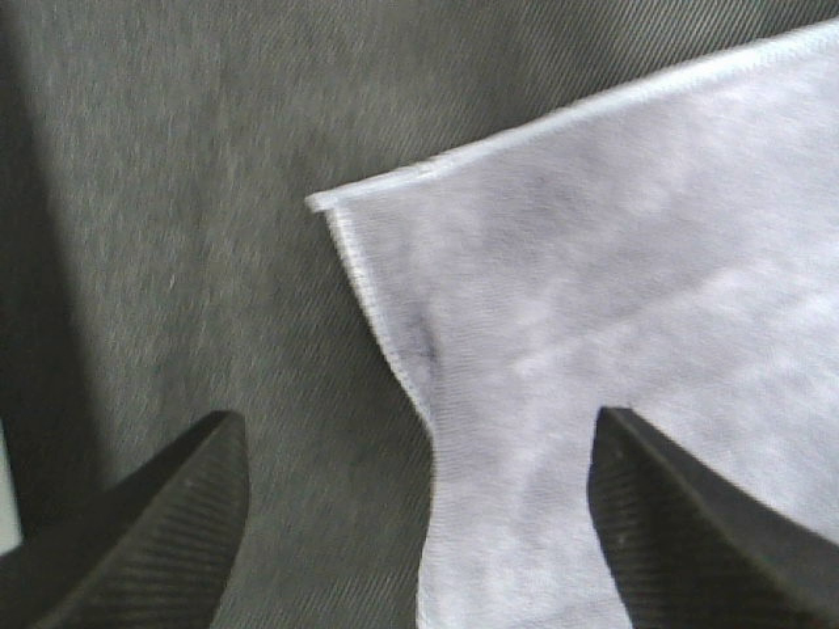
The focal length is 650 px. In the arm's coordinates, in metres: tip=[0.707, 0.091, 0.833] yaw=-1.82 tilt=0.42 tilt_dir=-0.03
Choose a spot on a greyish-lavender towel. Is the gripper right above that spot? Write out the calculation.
Greyish-lavender towel: pixel (631, 249)
Going straight down, the gripper lands at: (438, 391)
Offset right in the picture: about 0.065 m
Offset up in the picture: about 0.049 m
Picture right, in the arm's axes = (cos(yaw), sin(yaw)) = (cos(-1.82), sin(-1.82)) = (-0.247, -0.969)
Picture up, in the arm's axes = (-sin(yaw), cos(yaw)) = (0.969, -0.247)
Move = offset right * picture right + offset up * picture up = 0.065 * (-0.247, -0.969) + 0.049 * (0.969, -0.247) = (0.031, -0.075) m
Target = tip + move = (0.707, 0.091) + (0.031, -0.075) = (0.738, 0.016) m
Distance to move = sqrt(0.031^2 + (-0.075)^2) = 0.081 m
Lined up (within 0.02 m)? 0.081 >= 0.02, so no
